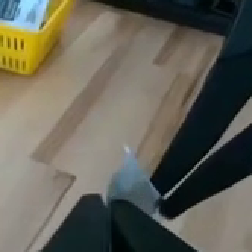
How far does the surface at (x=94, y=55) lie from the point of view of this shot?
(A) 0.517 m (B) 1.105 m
(A)
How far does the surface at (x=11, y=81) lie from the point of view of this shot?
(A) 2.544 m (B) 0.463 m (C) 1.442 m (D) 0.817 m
(B)
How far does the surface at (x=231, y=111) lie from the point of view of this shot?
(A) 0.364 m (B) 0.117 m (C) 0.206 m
(B)
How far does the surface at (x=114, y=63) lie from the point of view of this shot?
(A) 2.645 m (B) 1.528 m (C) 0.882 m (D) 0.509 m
(D)
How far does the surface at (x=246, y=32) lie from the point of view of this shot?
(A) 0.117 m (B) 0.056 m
(A)
